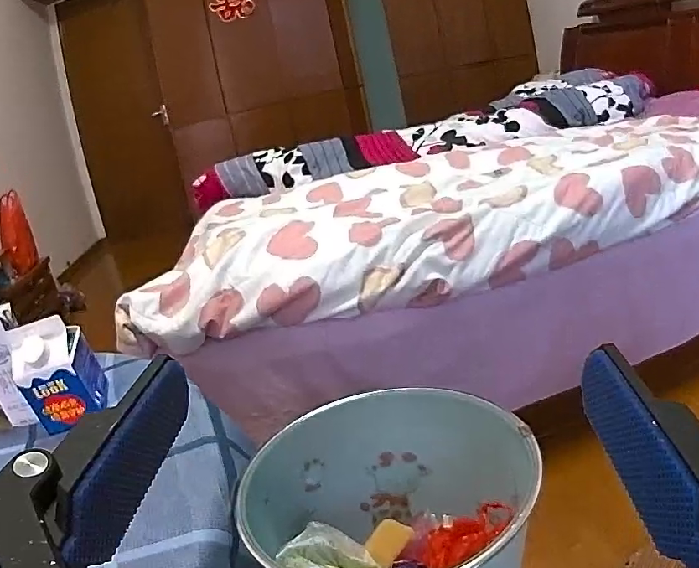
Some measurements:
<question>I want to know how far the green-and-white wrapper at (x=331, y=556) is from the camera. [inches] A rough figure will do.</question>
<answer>Roughly 14 in.</answer>
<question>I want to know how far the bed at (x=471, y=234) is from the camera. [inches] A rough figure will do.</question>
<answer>Roughly 36 in.</answer>
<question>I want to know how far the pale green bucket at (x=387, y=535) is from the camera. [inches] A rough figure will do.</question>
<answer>Roughly 16 in.</answer>
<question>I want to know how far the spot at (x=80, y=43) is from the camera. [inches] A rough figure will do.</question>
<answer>Roughly 136 in.</answer>
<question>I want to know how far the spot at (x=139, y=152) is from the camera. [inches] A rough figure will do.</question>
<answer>Roughly 149 in.</answer>
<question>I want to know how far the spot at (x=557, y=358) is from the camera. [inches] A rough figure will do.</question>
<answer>Roughly 40 in.</answer>
